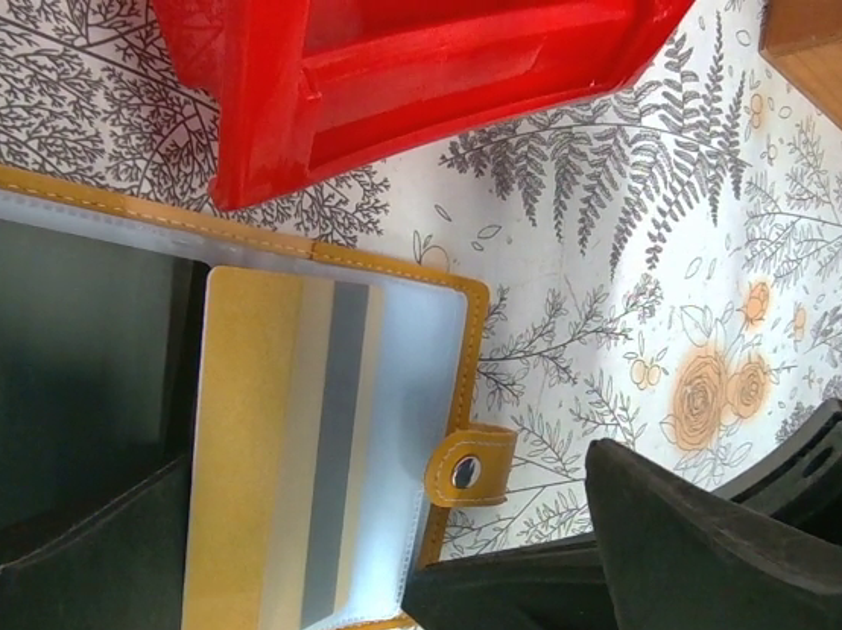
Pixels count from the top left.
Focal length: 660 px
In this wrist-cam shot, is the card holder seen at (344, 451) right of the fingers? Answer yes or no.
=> no
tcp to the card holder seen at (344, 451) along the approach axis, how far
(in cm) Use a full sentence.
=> The approach depth from the fingertips to the card holder seen at (344, 451) is about 0.5 centimetres.
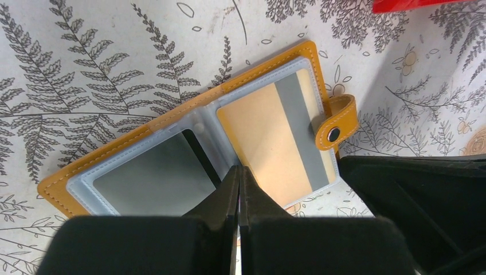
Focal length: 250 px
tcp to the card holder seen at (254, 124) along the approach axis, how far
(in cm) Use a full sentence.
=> The approach depth from the fingertips to the card holder is about 1.3 centimetres.
